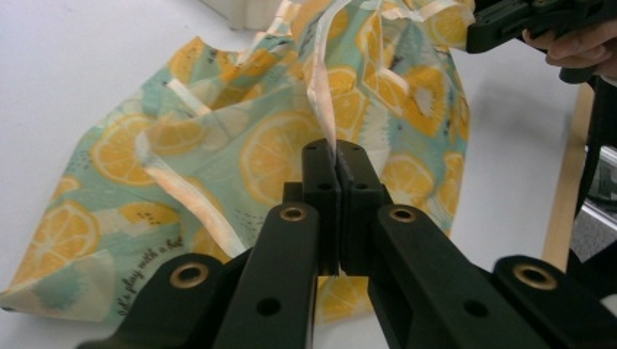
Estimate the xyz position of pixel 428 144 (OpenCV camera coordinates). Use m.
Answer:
(0.074, -0.019, 0.195)

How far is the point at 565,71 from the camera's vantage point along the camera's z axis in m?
0.290

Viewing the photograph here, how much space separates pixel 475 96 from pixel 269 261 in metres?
0.361

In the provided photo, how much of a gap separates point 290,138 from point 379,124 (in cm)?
4.8

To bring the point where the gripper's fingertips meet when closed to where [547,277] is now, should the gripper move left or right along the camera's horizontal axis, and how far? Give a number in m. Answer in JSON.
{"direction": "right", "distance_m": 0.035}

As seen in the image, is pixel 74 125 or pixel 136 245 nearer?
pixel 136 245

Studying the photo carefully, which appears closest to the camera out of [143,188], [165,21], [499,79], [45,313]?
[45,313]

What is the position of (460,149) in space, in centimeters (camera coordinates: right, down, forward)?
(10.4, -1.8, 21.6)

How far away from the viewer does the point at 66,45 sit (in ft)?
0.859

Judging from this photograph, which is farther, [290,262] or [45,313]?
[45,313]

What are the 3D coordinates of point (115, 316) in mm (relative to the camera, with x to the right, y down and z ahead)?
(-92, 67, 149)

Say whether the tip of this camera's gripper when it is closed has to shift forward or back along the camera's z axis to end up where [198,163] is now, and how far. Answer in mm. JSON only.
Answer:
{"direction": "forward", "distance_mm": 57}

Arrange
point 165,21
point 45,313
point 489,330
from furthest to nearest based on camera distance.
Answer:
point 165,21 > point 45,313 > point 489,330

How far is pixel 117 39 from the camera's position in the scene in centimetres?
27.9

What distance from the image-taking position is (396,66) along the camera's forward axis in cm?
18.8

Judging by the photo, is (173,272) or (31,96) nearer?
(173,272)

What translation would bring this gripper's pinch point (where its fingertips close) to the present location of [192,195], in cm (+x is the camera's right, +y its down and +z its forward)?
(-6.9, 0.9, 5.0)

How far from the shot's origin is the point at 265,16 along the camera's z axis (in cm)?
31.6

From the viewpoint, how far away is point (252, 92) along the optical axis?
7.45 inches

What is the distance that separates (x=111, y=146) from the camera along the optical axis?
0.196 m

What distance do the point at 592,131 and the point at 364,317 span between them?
0.366 meters

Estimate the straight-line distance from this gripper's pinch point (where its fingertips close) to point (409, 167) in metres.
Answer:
0.088

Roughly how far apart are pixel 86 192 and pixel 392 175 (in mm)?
170

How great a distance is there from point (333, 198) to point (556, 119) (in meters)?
0.394

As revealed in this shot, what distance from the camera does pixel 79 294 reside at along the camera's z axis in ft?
0.468

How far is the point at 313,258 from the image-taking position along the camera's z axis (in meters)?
0.063

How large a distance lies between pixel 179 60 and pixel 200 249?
0.423 feet
